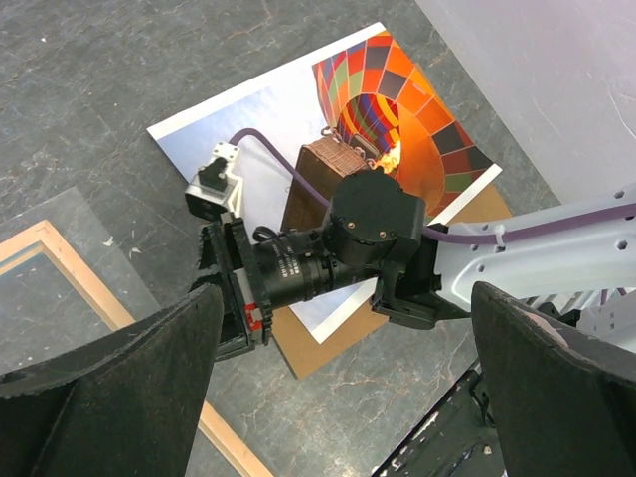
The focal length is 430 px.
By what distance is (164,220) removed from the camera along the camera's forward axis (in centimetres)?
45.6

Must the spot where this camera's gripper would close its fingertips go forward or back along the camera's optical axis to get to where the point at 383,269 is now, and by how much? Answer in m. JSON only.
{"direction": "forward", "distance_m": 0.183}

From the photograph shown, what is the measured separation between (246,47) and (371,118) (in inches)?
7.33

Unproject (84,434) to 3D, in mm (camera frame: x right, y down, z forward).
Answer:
(-39, 33, 75)

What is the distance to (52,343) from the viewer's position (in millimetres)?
391

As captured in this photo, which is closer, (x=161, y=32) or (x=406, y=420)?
(x=406, y=420)

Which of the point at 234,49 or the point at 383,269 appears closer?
the point at 383,269

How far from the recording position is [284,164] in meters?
0.520

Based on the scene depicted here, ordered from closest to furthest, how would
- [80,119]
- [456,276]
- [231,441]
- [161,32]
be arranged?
[456,276], [231,441], [80,119], [161,32]

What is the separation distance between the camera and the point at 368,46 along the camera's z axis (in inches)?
24.92

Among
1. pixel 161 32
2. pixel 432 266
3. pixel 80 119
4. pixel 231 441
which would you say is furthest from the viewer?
pixel 161 32

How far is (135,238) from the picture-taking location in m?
0.441

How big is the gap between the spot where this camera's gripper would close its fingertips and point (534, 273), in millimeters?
185

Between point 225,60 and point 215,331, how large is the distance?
48.0cm

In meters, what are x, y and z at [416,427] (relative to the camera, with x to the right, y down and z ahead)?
(0.114, 0.217, 0.483)

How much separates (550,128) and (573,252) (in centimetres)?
52.4

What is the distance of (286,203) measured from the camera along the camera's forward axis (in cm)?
50.7

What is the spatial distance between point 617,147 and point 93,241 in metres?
0.709

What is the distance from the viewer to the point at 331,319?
480 mm

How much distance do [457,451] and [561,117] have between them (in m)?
0.528

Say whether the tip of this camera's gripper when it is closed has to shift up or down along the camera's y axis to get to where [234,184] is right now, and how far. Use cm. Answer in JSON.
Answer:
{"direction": "up", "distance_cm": 6.5}

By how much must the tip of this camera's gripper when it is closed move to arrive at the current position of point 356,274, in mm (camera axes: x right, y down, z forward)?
(23, 11, 205)

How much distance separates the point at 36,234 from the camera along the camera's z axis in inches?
15.59

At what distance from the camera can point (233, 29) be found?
0.562 m

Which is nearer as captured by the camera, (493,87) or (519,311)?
(519,311)

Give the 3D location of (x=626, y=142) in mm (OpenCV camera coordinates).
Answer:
(461, -143, 603)

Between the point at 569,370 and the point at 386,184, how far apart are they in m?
0.231
